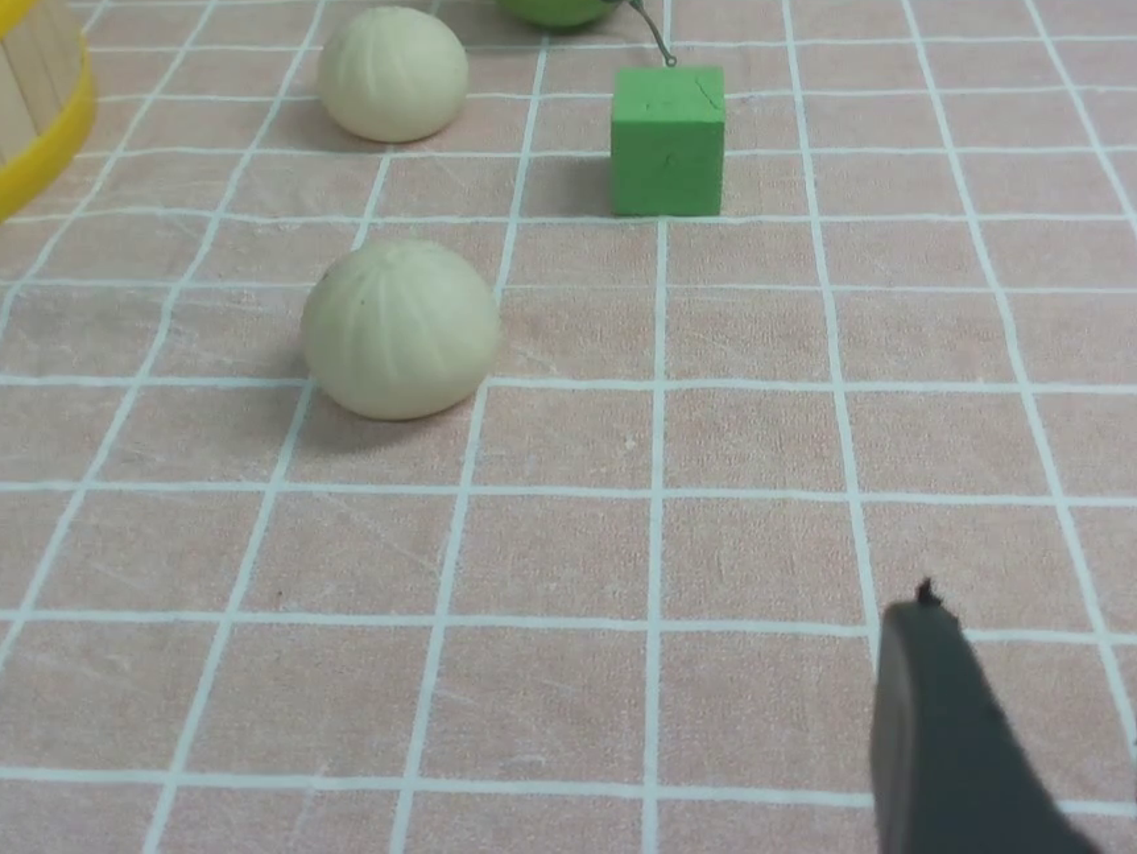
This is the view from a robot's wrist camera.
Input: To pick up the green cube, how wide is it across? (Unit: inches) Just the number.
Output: 1.4
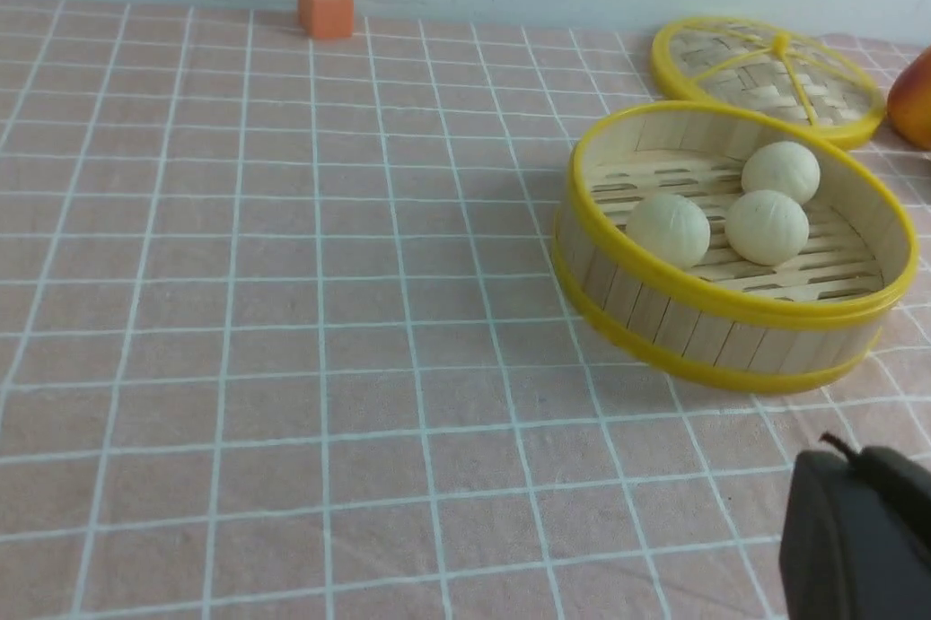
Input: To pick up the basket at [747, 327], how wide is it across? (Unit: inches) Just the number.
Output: 7.5
